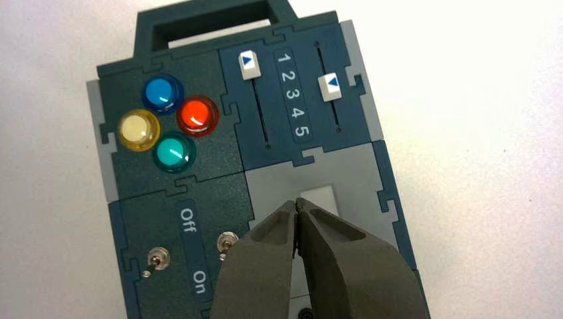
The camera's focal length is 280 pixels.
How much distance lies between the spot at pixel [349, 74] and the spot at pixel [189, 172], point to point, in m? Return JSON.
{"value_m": 0.143}
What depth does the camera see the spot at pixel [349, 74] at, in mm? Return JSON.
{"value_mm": 216}
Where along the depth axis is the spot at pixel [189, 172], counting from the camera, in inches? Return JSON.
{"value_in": 8.4}
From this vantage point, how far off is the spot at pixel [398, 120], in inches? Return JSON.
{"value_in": 11.7}
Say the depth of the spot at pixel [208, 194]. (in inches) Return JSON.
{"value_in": 8.3}
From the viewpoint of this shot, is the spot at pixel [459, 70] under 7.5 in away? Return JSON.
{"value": false}
